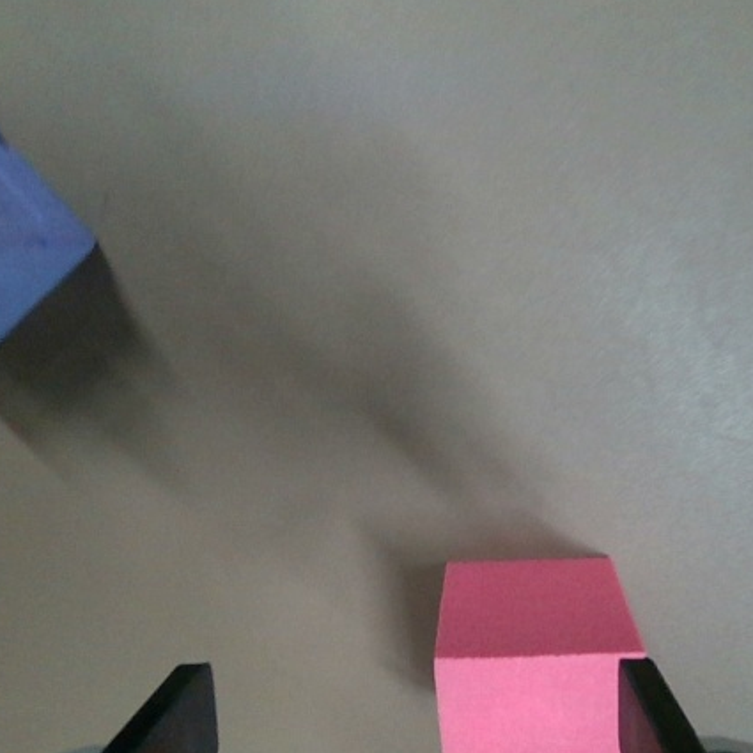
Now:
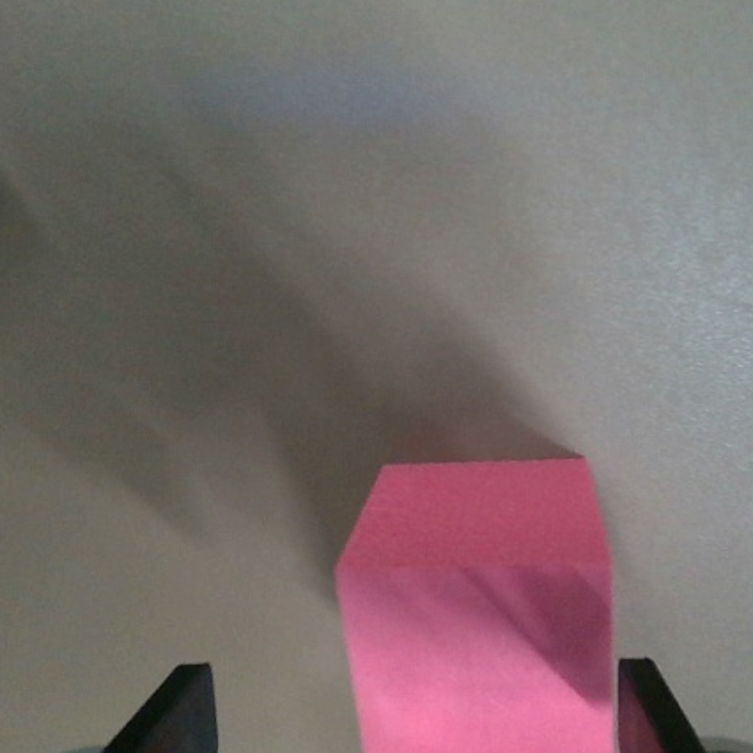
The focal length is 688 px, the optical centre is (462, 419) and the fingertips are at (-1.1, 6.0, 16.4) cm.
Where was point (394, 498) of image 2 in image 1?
[463, 594]
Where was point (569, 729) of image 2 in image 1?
out of view
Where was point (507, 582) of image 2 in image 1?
[561, 666]
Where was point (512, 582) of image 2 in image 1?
[565, 666]
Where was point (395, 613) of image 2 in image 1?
[476, 694]
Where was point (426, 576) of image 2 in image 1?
[502, 664]
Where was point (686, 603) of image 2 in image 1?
[690, 672]
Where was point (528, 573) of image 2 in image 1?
[576, 658]
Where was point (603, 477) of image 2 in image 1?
[624, 572]
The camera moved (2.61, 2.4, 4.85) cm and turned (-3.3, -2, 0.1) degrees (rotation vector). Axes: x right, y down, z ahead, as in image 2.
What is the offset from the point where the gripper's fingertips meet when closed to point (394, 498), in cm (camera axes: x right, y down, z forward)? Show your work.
Same point in image 1: (463, 594)
Lens distortion: small
Without the rotation = (463, 594) rotated by (3.3, 2, -0.1) degrees = (487, 552)
Shift in x = 487 - 394 = 93 px
Pixels from centre = 487 - 462 = 25 px
Depth = (focal length * move right - pixels from centre * move ahead) / shift = (688 * 2.61 - 25 * 4.85) / 93 = (1795.68 - 121.25) / 93 = 1674.43 / 93 = 18.0 cm
Right of the camera = (x - centre x) * depth / focal length = (394 - 462) * 18.0 / 688 = -1.8 cm
Down from the camera = (y - centre y) * depth / focal length = (498 - 419) * 18.0 / 688 = 2.1 cm
Offset = (right, down, depth) - fingertips = (-1.8, 2.1, 18.0) - (-1.1, 6.0, 16.4) = (-0.7, -3.9, 1.6) cm
If I closed now, would that point be between the fingertips? no
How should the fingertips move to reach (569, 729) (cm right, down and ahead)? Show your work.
Same point in image 1: out of view, so can't triangulate
Depth by eye ~ 15.6 cm
Right of the camera = (x - centre x) * depth / focal length = (569 - 462) * 15.6 / 688 = 2.4 cm
Down from the camera = (y - centre y) * depth / focal length = (729 - 419) * 15.6 / 688 = 7.0 cm
Offset = (right, down, depth) - fingertips = (2.4, 7.0, 15.6) - (-1.1, 6.0, 16.4) = (3.5, 1.0, -0.8) cm
If I closed now, would that point be between the fingertips? maybe
